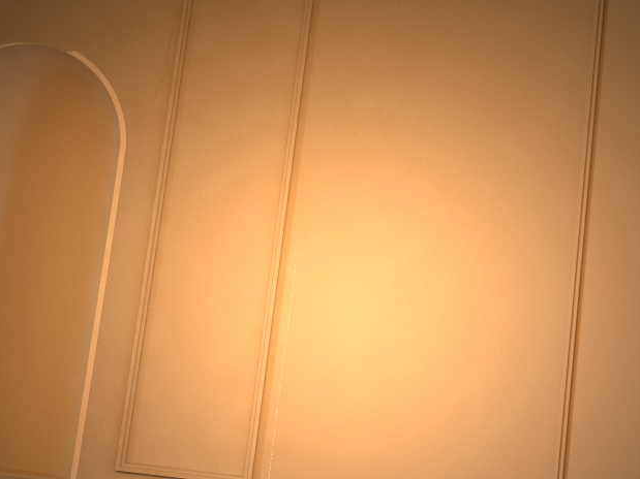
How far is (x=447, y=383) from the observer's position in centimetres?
448

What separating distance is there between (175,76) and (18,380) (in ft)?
6.19

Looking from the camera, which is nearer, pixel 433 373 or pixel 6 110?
pixel 433 373

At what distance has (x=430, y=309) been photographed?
460 centimetres

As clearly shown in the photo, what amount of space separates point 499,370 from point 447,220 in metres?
0.82

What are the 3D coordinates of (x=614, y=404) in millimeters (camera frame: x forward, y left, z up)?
(4042, -1323, -738)

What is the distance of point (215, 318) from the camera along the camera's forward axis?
15.8 ft

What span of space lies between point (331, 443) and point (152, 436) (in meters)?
0.93

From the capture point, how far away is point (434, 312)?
4.59 meters

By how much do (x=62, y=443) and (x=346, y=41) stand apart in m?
2.66

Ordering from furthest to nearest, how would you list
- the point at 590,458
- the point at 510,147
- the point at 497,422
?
1. the point at 510,147
2. the point at 497,422
3. the point at 590,458

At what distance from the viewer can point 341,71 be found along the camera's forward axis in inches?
199

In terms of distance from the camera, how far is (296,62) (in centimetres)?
510

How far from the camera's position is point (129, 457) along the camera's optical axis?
15.3 ft

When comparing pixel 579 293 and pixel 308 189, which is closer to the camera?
pixel 579 293

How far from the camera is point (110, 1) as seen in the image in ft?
16.8

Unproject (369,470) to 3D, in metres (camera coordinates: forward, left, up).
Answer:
(4.51, -0.25, -1.16)

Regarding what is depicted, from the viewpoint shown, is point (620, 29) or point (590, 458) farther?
point (620, 29)

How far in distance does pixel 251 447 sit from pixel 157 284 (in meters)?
1.00

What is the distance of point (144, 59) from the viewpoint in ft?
16.7

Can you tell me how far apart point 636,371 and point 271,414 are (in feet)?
5.96

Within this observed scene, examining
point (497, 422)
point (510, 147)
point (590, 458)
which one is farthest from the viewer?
point (510, 147)

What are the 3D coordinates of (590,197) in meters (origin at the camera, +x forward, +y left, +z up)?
(4.36, -1.29, 0.20)
